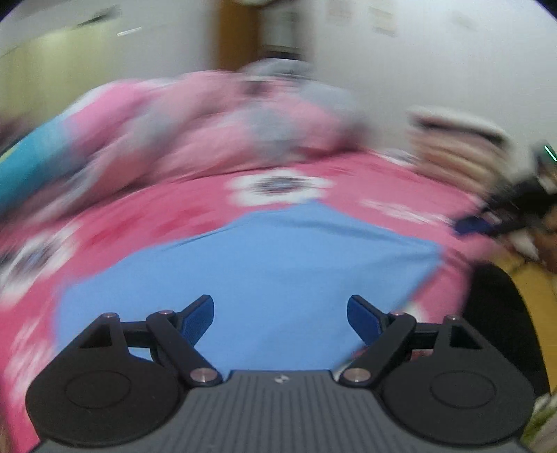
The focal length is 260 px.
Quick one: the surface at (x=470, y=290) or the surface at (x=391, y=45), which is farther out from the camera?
the surface at (x=391, y=45)
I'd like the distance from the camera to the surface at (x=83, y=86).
approximately 133.1 cm
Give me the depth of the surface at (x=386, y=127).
approximately 166.4 cm
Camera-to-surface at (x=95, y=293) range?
approximately 25.9 cm
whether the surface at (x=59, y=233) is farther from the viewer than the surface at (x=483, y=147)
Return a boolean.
false
